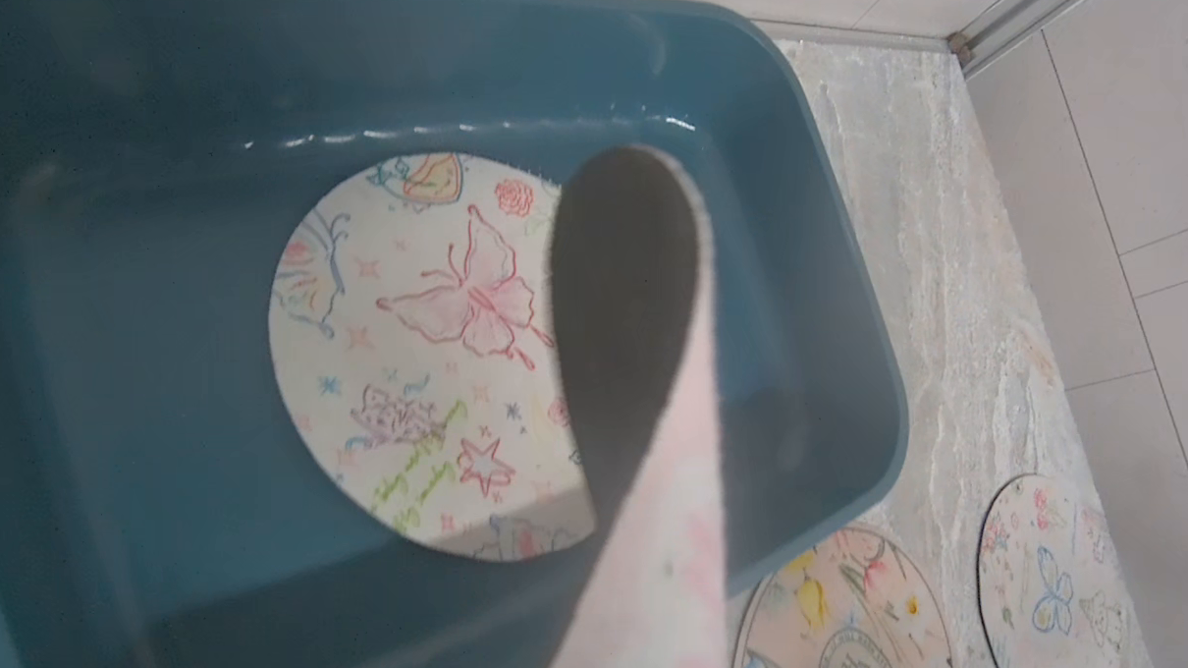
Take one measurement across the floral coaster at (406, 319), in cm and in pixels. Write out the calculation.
True size ~ 15.5 cm
Opposite edges: (401, 157), (444, 550)
Apparent size = sqrt((444 - 401)**2 + (550 - 157)**2) = 395 px
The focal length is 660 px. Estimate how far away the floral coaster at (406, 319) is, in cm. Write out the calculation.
Distance from the camera = focal length * true size / apparent size = 660 * 15.5 / 395 = 25.9 cm
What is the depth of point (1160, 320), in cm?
54.4
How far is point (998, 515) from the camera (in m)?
0.47
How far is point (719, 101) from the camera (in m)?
0.38
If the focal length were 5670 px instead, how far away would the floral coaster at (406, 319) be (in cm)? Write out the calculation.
Distance from the camera = focal length * true size / apparent size = 5670 * 15.5 / 395 = 222.5 cm
